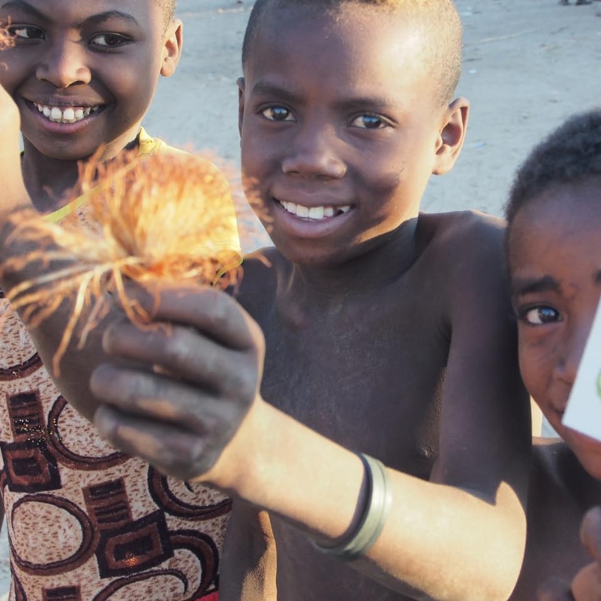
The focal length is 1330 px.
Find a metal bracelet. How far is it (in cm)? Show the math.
Location: (368, 514)
Edges: (346, 561), (384, 466)
Apparent size = sqrt((384 - 346)**2 + (561 - 466)**2) = 102 px
Physical size ~ 5.8 cm
Distance from the camera = focal length * physical size / apparent size = 1330 * 5.8 / 102 = 75.6 cm
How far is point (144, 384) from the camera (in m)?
0.668
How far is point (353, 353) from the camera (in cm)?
96.0
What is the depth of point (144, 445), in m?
0.674
